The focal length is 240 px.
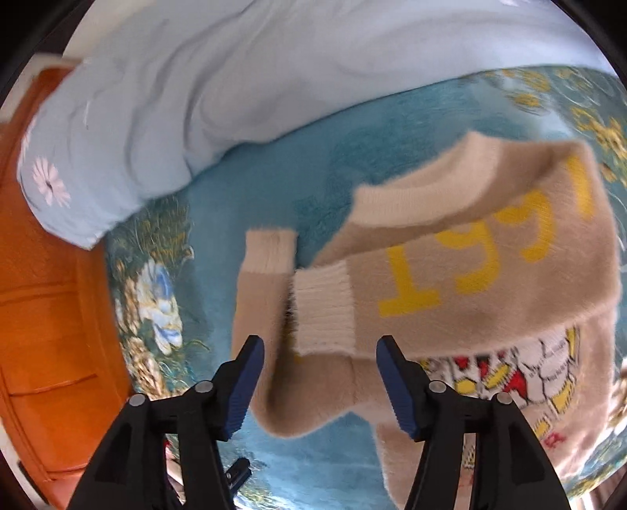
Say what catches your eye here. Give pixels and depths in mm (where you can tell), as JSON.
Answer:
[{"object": "beige fuzzy sweater", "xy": [490, 275]}, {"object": "pale blue quilt", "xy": [235, 79], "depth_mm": 223}, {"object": "headboard", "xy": [43, 314]}]

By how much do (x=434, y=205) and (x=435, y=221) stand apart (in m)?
0.014

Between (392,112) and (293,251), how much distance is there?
0.198 meters

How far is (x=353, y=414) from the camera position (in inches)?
9.99

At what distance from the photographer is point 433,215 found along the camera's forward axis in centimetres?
18.8

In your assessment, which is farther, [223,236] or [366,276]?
[223,236]

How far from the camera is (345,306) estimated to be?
8.30 inches

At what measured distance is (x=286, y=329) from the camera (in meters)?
0.240

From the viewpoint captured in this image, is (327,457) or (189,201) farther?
(189,201)

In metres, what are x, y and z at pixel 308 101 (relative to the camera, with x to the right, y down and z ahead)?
(-0.009, -0.203, 0.238)

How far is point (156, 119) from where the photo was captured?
0.255 metres

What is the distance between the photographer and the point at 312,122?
26.3 cm

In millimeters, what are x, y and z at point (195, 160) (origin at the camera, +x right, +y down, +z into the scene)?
(-183, -169, 307)

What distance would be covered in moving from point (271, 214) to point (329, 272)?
119mm

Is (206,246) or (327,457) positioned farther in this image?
(206,246)

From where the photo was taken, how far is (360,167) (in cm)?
24.2

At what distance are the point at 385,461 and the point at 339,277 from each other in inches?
9.42

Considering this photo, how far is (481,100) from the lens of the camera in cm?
17.4
